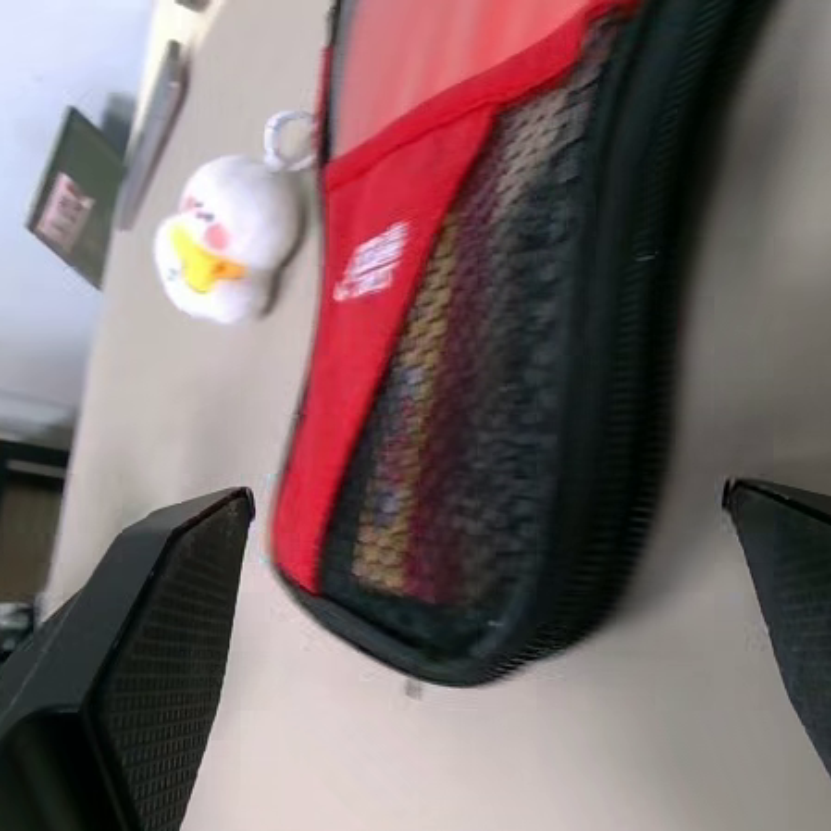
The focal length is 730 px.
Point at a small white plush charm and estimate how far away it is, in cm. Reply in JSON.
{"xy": [223, 248], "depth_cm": 28.1}
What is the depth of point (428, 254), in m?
0.160
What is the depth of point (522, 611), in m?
0.115
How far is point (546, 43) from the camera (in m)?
0.133
